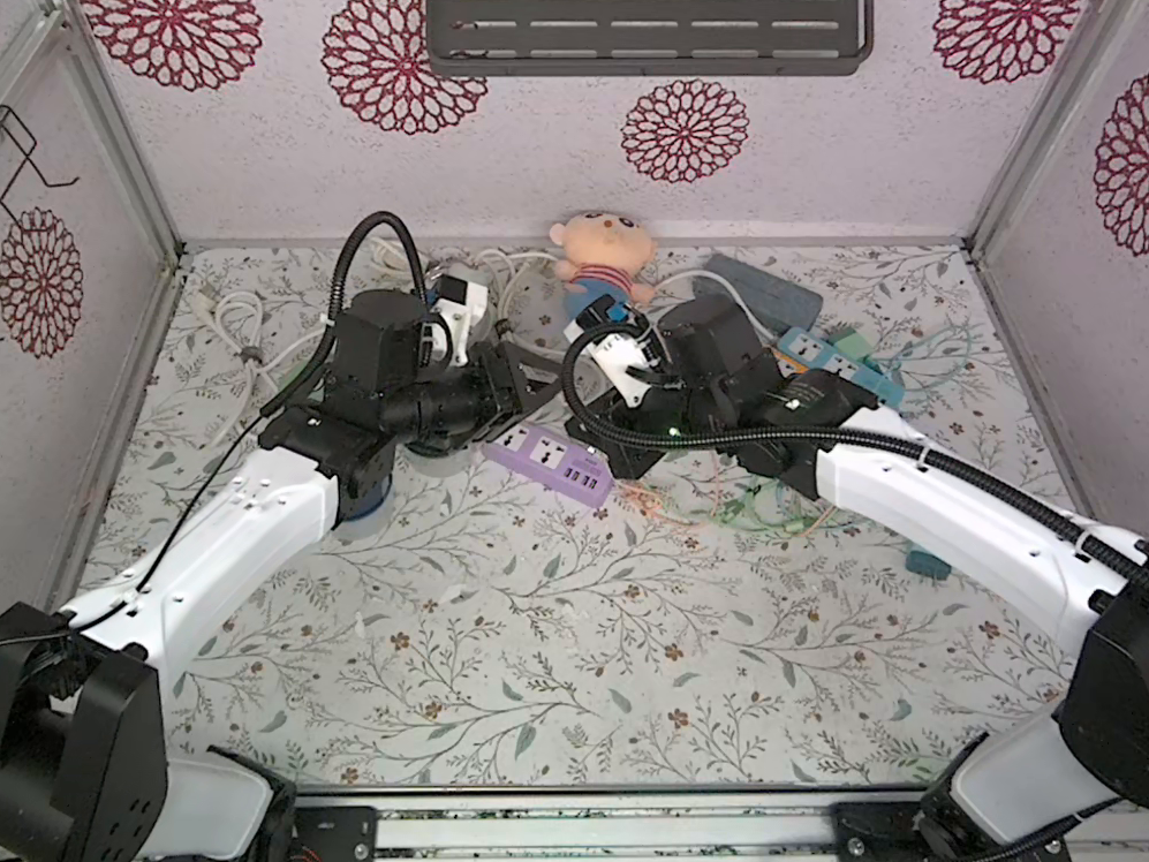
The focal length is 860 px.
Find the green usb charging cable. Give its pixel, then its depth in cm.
(734, 515), 96.5 cm
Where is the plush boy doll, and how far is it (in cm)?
(611, 247), 112.6 cm
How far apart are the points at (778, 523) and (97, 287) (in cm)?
88.7
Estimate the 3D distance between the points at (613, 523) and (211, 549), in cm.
54.9
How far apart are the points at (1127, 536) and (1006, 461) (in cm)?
60.0
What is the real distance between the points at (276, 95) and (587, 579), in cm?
70.4
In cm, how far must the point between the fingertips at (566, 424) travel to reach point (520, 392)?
10.6
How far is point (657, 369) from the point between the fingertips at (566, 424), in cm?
12.9
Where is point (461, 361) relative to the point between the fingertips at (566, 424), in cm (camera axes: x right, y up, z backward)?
-9.1, 6.3, 7.8
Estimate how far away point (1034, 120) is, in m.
1.109
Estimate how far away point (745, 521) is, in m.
0.962
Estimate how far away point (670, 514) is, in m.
0.973
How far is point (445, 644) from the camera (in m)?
0.877
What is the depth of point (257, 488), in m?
0.555
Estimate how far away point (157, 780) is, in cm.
45.7
